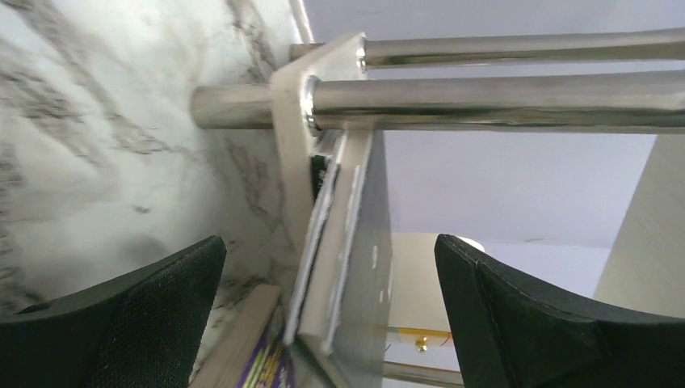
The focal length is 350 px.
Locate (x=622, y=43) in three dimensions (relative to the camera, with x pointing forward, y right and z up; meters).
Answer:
(0.265, 0.212, 0.119)

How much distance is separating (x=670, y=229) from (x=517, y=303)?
1.053 ft

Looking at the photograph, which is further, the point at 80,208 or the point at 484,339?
the point at 80,208

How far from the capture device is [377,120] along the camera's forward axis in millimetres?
172

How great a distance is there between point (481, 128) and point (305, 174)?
0.294 feet

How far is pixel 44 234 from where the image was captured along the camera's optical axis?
116mm

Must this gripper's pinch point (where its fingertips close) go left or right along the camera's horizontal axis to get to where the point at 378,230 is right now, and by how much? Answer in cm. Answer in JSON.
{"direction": "right", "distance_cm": 2.8}

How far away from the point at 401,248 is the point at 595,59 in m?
0.416

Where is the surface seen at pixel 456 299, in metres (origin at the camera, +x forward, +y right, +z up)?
(0.123, 0.039, -0.036)

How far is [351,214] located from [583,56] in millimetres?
252

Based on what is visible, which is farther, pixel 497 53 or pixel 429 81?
pixel 497 53

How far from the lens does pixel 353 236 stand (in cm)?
15.0

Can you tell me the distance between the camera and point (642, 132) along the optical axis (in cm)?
15.5

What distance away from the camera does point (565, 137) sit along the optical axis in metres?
0.516

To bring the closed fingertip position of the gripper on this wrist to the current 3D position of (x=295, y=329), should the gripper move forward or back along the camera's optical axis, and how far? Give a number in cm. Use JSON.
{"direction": "back", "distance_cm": 2.4}

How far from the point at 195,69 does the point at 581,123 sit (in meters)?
0.193

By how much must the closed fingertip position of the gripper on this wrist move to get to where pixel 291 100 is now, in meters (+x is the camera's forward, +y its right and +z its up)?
(0.016, -0.018, 0.065)

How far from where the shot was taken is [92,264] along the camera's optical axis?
0.438 ft

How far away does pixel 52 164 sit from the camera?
0.117m

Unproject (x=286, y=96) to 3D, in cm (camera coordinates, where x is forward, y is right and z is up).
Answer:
(16.5, -2.8, 4.8)

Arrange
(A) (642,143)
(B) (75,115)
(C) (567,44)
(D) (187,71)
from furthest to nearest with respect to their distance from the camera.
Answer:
1. (A) (642,143)
2. (C) (567,44)
3. (D) (187,71)
4. (B) (75,115)

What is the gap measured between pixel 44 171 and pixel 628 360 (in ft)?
0.524

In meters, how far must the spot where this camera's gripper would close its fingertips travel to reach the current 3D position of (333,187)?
0.028

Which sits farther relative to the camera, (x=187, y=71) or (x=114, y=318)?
(x=187, y=71)

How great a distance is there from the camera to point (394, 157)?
2.022 feet

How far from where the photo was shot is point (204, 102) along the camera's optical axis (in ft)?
0.612

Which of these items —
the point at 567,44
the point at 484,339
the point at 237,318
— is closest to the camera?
the point at 484,339
